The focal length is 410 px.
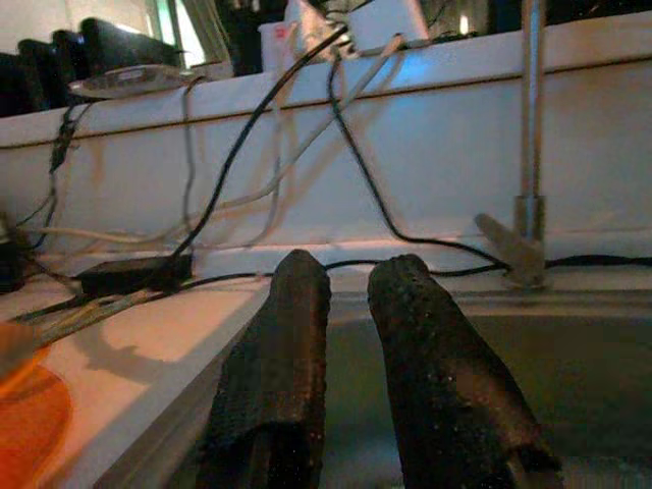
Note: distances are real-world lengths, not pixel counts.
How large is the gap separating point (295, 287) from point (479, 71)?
37.2 centimetres

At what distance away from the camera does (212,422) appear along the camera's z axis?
2.38 inches

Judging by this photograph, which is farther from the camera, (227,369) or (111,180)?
(111,180)

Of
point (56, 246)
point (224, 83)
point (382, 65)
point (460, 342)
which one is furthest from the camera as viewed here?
point (56, 246)

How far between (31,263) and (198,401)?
470mm

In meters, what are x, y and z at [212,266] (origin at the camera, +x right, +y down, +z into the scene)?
(-0.146, 0.035, 0.525)

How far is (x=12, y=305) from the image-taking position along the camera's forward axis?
0.52m

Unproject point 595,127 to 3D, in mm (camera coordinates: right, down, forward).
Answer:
(256, -106, 380)

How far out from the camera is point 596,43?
0.34m

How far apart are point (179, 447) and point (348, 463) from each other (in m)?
0.20

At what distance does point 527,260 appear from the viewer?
351mm

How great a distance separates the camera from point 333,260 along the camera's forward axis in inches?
19.05

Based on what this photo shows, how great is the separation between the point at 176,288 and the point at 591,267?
1.527ft

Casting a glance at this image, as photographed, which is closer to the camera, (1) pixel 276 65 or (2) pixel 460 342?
(2) pixel 460 342

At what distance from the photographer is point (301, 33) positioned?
1.398 feet

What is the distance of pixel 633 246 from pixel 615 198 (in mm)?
52

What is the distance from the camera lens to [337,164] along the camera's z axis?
0.45 m

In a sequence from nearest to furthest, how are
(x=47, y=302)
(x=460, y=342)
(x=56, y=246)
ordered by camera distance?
(x=460, y=342)
(x=47, y=302)
(x=56, y=246)

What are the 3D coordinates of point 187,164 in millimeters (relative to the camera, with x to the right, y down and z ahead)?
(-167, -91, 491)

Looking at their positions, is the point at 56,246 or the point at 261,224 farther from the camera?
the point at 56,246

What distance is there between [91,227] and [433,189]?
46.9 cm

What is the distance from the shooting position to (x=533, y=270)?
355 mm

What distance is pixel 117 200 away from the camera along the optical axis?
1.774 ft
